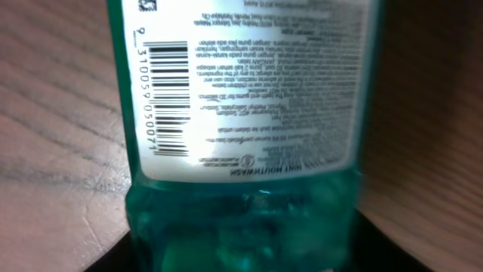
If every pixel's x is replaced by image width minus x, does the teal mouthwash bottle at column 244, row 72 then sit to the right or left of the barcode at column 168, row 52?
left
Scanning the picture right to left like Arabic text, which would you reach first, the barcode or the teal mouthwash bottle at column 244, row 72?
the teal mouthwash bottle
